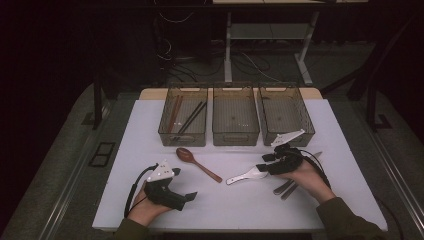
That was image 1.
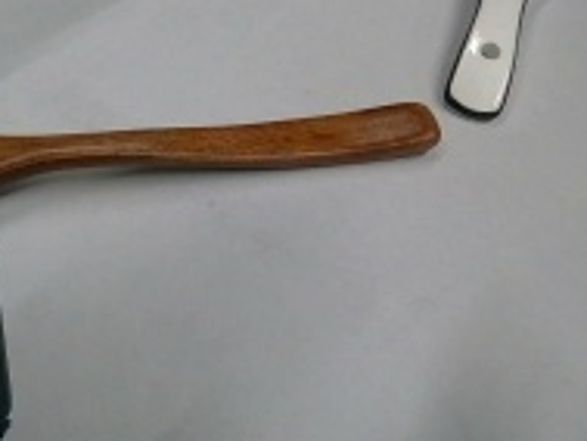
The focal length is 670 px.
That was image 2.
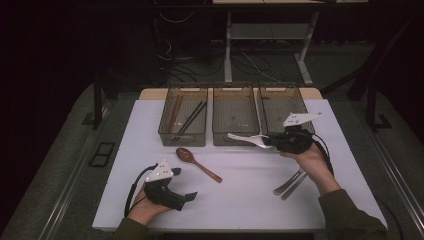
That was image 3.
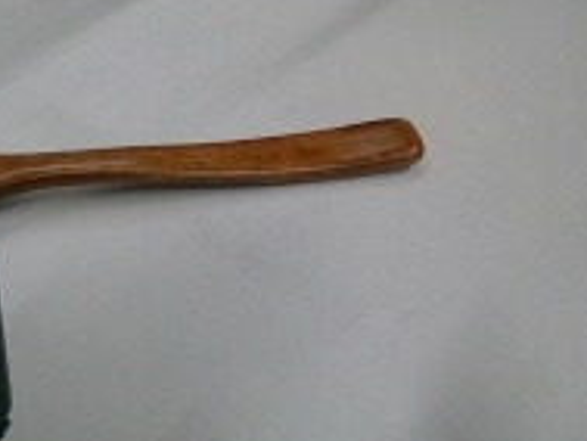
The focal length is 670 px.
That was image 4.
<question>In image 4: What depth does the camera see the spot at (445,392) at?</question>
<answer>143mm.</answer>
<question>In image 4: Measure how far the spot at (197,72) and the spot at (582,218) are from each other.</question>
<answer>Looks like 116mm.</answer>
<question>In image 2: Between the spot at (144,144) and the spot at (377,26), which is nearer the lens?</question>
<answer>The spot at (144,144) sits closer.</answer>
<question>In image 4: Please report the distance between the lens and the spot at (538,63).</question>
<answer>Its depth is about 233mm.</answer>
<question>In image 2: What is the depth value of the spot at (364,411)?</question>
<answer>About 135mm.</answer>
